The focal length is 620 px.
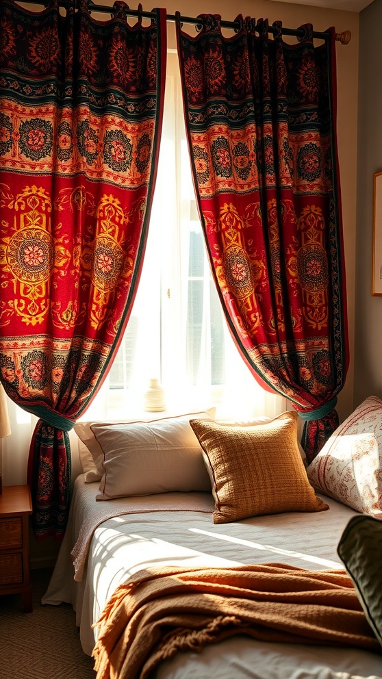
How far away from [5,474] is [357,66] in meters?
2.89

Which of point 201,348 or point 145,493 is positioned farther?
point 201,348

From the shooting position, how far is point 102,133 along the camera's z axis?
294 cm

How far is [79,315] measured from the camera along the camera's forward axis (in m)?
2.95

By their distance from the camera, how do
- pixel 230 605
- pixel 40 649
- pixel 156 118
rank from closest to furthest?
pixel 230 605 < pixel 40 649 < pixel 156 118

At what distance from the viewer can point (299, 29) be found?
10.4 ft

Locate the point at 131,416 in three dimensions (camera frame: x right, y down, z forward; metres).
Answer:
(-0.31, 0.40, 3.20)

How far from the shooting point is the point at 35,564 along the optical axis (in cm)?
312

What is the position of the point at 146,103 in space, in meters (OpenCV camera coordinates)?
(-0.22, -1.14, 2.98)

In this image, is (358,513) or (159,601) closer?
(159,601)

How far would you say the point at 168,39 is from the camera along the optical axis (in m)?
3.14

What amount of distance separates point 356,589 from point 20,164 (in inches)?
89.1

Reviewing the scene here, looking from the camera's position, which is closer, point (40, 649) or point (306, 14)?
point (40, 649)

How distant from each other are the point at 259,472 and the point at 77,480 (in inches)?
37.5

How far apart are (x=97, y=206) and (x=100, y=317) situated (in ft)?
1.74

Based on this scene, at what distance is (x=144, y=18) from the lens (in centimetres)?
309

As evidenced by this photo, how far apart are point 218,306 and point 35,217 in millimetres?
1060

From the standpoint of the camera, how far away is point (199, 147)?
3074 millimetres

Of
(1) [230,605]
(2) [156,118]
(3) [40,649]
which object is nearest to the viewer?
(1) [230,605]

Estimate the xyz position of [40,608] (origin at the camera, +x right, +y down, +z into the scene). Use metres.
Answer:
(-0.69, 1.22, 2.81)

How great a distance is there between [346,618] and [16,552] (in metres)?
1.64

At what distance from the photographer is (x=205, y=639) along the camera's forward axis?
5.13 ft

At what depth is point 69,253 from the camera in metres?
2.91
